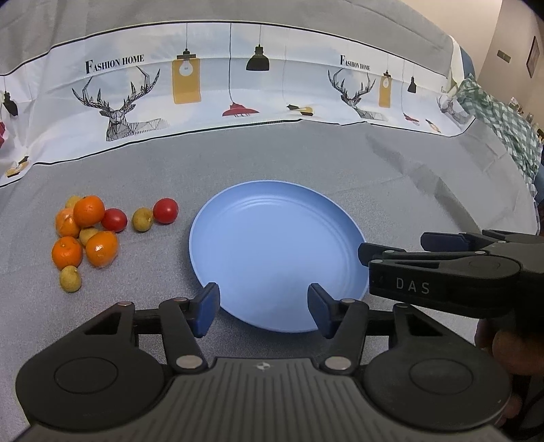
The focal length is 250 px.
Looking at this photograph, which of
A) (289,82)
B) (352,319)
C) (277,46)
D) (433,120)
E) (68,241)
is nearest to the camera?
(352,319)

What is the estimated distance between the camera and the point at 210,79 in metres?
0.48

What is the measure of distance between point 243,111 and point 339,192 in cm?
27.6

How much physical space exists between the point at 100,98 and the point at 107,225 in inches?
13.57

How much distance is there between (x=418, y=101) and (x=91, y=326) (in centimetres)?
109.0

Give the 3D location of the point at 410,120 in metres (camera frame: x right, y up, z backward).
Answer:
(0.504, 0.373, -0.721)

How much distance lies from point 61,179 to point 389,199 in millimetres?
544

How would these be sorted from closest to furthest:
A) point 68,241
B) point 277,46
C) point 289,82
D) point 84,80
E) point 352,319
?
1. point 352,319
2. point 68,241
3. point 84,80
4. point 277,46
5. point 289,82

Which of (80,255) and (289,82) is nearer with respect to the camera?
(80,255)

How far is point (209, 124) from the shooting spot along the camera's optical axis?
0.44 metres

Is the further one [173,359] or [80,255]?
[80,255]

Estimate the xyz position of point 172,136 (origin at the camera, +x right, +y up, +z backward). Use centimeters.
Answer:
(-16.3, 15.9, -40.3)

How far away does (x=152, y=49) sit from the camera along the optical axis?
15.20 inches

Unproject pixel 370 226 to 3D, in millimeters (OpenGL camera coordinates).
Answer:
(152, 1, -345)

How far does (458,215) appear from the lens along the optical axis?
396 mm

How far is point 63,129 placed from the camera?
36.7 centimetres

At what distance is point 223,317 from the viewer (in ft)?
0.75

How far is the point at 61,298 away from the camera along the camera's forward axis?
19.4 centimetres

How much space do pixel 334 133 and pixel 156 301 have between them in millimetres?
464

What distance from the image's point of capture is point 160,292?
0.23 m

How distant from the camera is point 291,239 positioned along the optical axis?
11.85 inches

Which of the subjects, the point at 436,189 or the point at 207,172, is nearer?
the point at 207,172

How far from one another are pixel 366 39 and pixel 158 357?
2.800 feet
